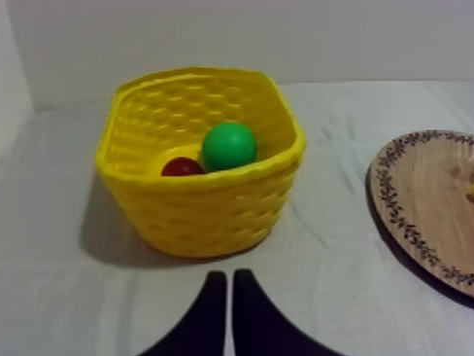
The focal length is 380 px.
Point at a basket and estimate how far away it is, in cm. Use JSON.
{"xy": [200, 185], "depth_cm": 28.2}
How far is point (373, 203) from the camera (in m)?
0.390
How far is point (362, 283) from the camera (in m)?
0.313
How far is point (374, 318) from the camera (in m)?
0.283
